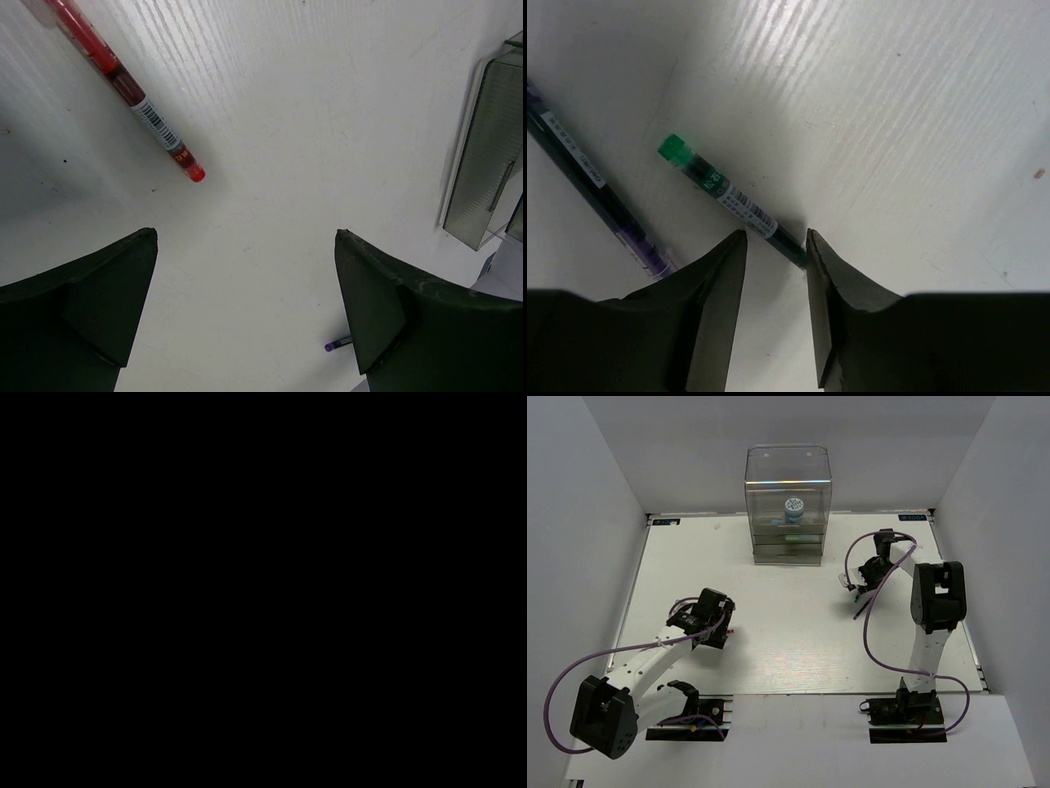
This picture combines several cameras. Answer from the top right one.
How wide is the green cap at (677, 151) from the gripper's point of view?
1.2 cm
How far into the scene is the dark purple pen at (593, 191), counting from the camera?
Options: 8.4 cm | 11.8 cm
11.8 cm
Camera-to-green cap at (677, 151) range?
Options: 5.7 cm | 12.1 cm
12.1 cm
